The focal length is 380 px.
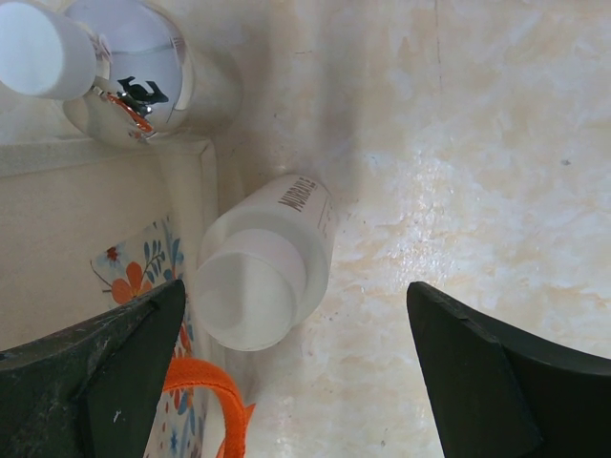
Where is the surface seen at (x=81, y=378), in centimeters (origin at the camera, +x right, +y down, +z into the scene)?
(-4.8, 3.1, 7.9)

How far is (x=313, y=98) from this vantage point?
10.99 inches

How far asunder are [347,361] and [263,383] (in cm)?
8.5

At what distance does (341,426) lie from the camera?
35.9 centimetres

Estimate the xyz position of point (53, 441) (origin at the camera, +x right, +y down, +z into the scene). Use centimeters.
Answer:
(-4.8, 4.0, 7.1)

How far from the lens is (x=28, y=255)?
14.5cm

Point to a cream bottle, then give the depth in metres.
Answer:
(265,277), 0.155 metres

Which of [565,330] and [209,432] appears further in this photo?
[209,432]

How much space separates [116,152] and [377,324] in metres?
0.24

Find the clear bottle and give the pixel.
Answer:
(119, 72)

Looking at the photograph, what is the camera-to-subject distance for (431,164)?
0.28 meters

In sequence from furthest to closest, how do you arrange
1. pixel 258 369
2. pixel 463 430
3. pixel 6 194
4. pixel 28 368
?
pixel 258 369
pixel 6 194
pixel 463 430
pixel 28 368

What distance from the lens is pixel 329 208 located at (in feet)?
0.87

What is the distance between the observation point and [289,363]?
345 millimetres

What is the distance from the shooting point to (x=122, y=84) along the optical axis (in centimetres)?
15.7

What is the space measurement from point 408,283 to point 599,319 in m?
0.16

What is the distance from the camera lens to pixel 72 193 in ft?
0.57

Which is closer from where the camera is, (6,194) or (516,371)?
(516,371)

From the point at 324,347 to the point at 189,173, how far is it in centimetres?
19.2
